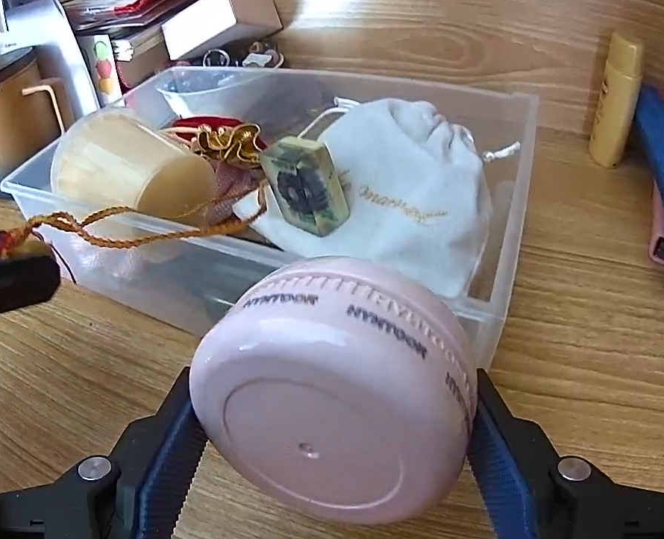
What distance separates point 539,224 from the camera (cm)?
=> 26.3 centimetres
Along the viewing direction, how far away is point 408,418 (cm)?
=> 7.7 centimetres
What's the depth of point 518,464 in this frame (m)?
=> 0.075 metres
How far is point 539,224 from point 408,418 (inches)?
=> 8.9 inches
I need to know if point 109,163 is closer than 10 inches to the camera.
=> yes
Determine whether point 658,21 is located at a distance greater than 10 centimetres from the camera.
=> yes
